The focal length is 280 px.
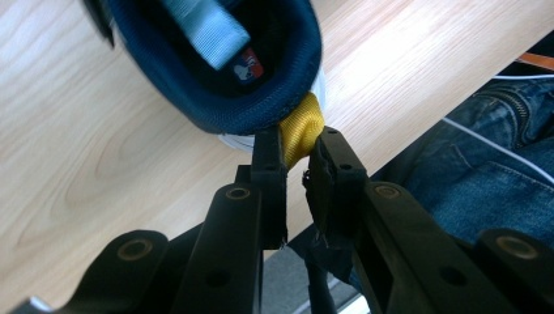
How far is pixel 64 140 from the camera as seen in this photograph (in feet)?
0.604

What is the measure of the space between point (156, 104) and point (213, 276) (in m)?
0.159

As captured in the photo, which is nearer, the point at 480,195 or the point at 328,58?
the point at 328,58

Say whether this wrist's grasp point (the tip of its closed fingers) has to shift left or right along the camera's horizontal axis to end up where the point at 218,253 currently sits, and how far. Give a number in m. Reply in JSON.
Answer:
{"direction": "left", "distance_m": 0.017}

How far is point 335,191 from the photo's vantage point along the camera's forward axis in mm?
84

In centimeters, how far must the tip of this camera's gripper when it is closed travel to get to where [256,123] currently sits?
1.7

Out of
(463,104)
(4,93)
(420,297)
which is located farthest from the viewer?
(463,104)

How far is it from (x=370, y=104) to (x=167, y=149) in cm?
14.6

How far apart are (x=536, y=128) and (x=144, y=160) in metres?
0.364

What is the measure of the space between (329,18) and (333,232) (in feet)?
0.495

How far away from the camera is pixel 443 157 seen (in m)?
0.270

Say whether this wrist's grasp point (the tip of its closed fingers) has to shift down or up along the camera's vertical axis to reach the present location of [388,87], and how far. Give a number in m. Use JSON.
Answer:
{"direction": "up", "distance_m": 0.046}

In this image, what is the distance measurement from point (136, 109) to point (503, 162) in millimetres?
299

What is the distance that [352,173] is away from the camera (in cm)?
8.2

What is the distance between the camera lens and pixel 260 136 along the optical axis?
0.347 ft

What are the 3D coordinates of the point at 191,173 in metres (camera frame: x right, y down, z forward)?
(-0.061, 0.011, 0.200)

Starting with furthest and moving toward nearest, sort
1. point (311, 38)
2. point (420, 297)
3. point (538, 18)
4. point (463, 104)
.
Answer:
point (463, 104) > point (538, 18) > point (311, 38) > point (420, 297)

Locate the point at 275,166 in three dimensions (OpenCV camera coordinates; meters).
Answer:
(-0.001, 0.003, 0.085)

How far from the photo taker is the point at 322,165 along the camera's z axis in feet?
0.308

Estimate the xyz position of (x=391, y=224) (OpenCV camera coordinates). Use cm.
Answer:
(2.7, 1.6, 6.6)

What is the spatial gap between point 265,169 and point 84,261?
198mm

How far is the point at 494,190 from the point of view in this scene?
23.9 cm

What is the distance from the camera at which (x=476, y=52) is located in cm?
20.5

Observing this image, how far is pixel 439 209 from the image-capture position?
252 millimetres

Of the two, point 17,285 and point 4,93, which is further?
point 17,285

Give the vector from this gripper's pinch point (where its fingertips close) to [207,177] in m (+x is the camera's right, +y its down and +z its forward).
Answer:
(-0.055, 0.019, 0.095)
